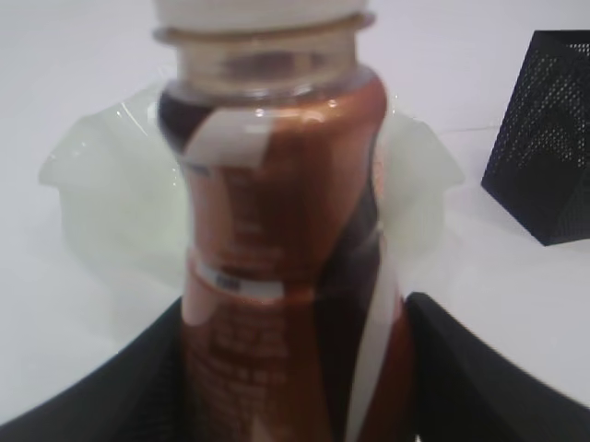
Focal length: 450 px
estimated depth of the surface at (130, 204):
26.6 centimeters.
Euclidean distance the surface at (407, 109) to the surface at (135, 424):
41.0 centimeters.
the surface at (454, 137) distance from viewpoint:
39.7 centimeters.
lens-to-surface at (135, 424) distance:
7.2 centimeters.
